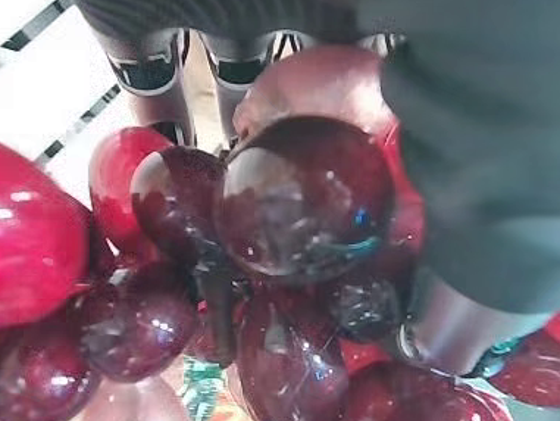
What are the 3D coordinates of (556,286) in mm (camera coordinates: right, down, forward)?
(35, 10, 57)

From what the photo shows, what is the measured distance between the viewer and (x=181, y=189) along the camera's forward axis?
8.0 centimetres

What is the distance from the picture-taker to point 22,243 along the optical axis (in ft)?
0.23

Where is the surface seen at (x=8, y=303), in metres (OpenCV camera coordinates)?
(-0.044, 0.015, 0.073)

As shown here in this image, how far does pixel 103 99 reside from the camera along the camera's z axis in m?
0.41

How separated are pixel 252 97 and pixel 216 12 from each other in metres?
0.01

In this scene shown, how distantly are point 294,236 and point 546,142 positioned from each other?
0.108ft

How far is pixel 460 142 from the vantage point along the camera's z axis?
2.18 inches

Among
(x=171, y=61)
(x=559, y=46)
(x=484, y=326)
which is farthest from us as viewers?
(x=171, y=61)

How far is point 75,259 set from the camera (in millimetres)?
79

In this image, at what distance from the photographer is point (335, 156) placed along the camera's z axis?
0.07 m

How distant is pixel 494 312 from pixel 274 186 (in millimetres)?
36

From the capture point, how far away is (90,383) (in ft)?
0.27

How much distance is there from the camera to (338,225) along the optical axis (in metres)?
0.07

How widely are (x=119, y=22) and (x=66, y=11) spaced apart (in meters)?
0.32

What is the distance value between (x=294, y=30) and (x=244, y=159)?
1.02 inches

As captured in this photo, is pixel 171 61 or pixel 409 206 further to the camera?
pixel 171 61

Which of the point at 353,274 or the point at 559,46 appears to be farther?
the point at 353,274

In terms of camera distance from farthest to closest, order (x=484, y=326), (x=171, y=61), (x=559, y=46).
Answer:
(x=171, y=61) → (x=484, y=326) → (x=559, y=46)

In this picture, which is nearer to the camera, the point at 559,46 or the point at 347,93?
the point at 559,46

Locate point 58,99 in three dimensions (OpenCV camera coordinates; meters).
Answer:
(-0.174, -0.085, 0.382)

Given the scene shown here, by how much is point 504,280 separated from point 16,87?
0.38m

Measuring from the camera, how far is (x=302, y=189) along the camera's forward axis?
66 millimetres
